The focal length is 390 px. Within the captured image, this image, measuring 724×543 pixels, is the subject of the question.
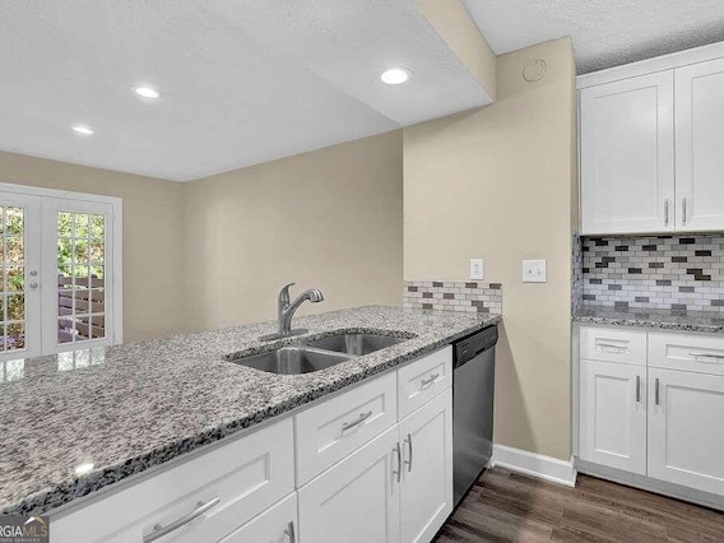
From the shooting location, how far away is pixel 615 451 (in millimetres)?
2009

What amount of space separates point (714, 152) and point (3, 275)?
5.87 m

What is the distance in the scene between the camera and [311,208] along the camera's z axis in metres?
4.06

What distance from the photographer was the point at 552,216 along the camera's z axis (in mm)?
2090

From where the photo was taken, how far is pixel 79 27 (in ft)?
6.45

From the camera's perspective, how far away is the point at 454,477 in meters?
1.74

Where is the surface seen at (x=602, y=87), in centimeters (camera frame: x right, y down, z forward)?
(136, -104, 218)

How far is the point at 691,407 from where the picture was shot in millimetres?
1824

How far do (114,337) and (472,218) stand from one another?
457cm

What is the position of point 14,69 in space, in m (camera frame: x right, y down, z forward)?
(-2.04, -1.19, 2.40)

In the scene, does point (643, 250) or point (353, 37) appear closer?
point (353, 37)

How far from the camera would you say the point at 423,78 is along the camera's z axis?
1985 millimetres

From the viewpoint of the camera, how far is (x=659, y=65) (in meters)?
2.03

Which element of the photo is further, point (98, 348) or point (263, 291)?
point (263, 291)

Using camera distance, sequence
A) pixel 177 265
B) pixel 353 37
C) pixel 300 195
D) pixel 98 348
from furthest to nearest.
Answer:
pixel 177 265 > pixel 300 195 > pixel 353 37 > pixel 98 348

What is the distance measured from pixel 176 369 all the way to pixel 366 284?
2.53 meters

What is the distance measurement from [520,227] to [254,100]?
202cm

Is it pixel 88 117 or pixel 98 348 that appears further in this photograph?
pixel 88 117

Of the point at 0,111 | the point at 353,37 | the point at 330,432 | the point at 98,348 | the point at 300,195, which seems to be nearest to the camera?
the point at 330,432

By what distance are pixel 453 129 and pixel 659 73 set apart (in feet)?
3.62

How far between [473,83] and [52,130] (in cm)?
351

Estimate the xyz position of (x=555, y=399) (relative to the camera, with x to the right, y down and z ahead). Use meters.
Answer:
(1.06, 0.70, 2.11)

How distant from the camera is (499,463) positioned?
2251 millimetres
